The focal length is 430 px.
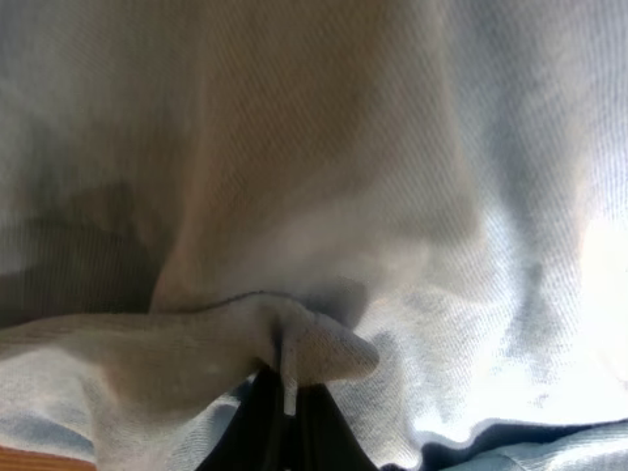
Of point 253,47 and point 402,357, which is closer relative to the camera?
point 253,47

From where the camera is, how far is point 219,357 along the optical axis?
86 mm

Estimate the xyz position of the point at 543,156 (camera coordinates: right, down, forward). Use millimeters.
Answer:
(39, -13, 74)

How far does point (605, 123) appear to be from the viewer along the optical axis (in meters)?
0.07

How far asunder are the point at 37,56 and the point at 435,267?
8.1cm

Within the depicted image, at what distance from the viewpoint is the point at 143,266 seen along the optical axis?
0.09 meters

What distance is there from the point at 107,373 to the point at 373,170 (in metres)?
0.07

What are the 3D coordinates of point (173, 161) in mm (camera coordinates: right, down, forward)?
(-26, -14, 77)

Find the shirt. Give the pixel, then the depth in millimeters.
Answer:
(291,347), 86 millimeters

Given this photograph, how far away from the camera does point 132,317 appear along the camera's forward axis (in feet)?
0.29

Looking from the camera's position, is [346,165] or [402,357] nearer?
[346,165]

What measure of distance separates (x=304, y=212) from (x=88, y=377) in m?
0.06

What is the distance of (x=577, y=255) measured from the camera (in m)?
0.08

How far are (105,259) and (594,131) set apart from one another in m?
0.09

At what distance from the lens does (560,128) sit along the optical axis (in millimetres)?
71

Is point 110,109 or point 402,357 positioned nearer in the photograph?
point 110,109

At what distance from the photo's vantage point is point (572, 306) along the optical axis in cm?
9.1

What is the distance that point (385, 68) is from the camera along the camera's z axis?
65 mm
